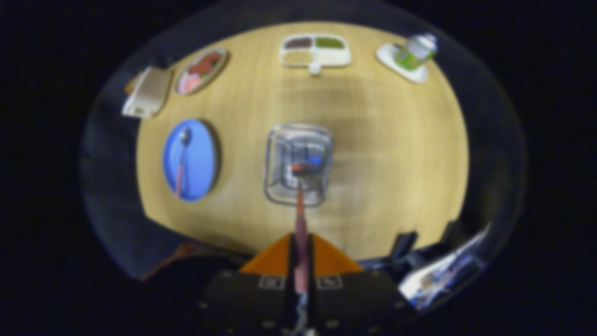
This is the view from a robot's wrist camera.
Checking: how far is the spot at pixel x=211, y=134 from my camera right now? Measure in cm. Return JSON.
{"value_cm": 26.4}
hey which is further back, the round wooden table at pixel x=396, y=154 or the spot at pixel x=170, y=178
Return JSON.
{"value": "spot at pixel x=170, y=178"}
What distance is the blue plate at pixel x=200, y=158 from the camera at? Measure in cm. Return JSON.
{"value_cm": 28.8}
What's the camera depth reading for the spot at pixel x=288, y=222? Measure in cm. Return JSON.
{"value_cm": 28.8}
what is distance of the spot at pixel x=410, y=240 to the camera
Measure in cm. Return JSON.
{"value_cm": 24.5}
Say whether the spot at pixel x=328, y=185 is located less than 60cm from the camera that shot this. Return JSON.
{"value": true}
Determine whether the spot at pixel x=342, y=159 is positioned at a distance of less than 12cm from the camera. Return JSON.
{"value": false}
